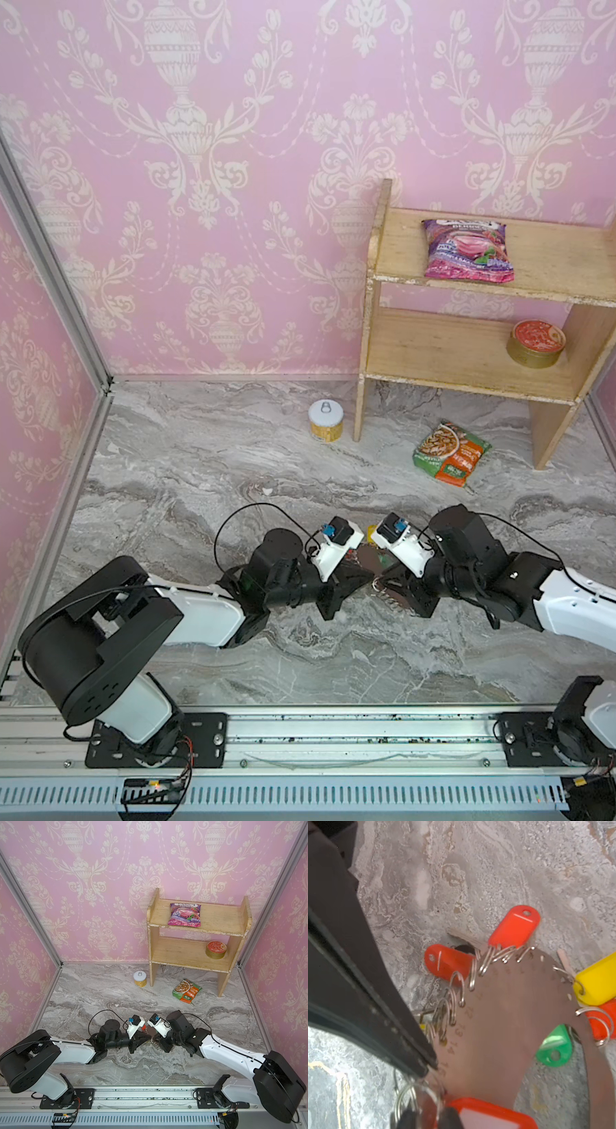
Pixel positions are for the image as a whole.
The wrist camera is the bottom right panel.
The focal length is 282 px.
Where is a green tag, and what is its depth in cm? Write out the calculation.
Location: (556, 1045)
Opposite edges: (545, 1065), (569, 1032)
Size in the image = √((569 − 545)² + (1065 − 1032)²) = 41 px
Actual size ≈ 2.2 cm
Distance from the camera = focal length × actual size ÷ size in the image = 282 × 2.2 ÷ 41 = 15.1 cm
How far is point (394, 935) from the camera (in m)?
0.217
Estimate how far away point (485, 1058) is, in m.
0.128
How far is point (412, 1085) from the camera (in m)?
0.106
